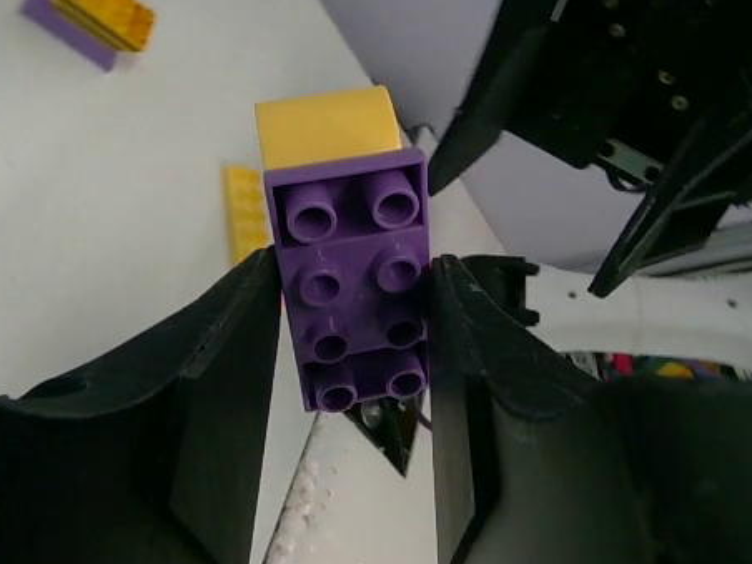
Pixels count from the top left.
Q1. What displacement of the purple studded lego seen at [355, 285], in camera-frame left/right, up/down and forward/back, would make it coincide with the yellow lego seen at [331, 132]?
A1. 0.006 meters left, 0.032 meters up and 0.013 meters forward

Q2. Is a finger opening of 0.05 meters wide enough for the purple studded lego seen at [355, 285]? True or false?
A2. True

